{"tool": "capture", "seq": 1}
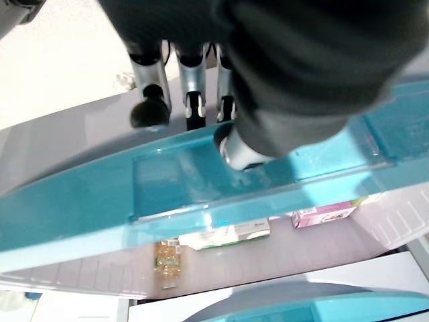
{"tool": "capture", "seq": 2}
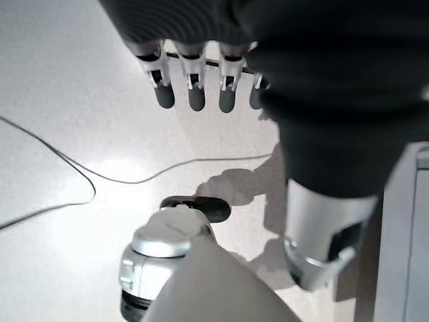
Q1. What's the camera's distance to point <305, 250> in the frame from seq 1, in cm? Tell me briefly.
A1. About 32.0 cm.

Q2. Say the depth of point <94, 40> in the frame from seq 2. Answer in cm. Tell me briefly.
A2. Close to 57.2 cm.

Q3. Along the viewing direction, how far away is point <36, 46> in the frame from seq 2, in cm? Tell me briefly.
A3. Depth: 56.9 cm.

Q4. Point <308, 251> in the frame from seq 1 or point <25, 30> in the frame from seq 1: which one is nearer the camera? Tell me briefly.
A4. Point <308, 251> in the frame from seq 1 sits closer.

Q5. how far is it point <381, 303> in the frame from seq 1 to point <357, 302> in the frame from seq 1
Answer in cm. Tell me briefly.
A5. 2.6 cm

